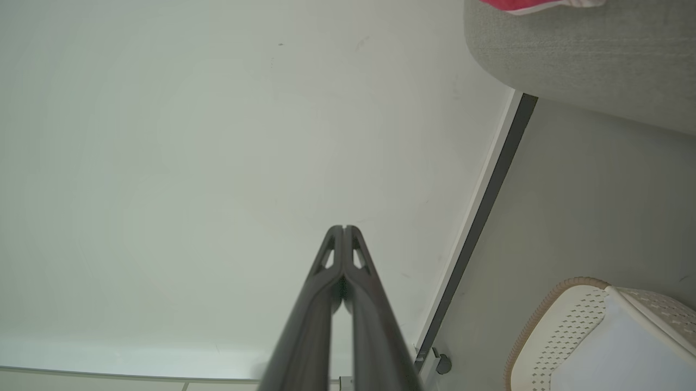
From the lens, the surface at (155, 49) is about 52.1 centimetres away.
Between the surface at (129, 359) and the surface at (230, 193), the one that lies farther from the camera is the surface at (129, 359).
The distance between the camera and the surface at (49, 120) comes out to 56.9 centimetres.
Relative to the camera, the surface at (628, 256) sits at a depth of 40.6 centimetres.
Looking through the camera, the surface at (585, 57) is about 18.6 centimetres away.
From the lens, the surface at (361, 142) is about 63.8 centimetres away.
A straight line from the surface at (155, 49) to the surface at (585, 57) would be 69.2 centimetres long.
